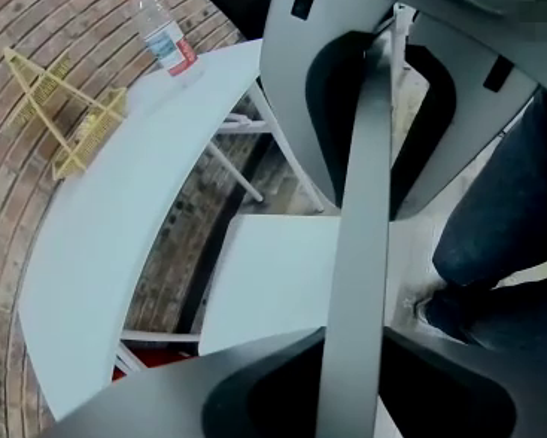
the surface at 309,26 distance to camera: 6.8 centimetres
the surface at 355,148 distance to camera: 9.2 centimetres
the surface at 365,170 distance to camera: 8.7 centimetres
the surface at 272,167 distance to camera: 126.9 centimetres
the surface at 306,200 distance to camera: 108.2 centimetres
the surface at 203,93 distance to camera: 38.0 centimetres
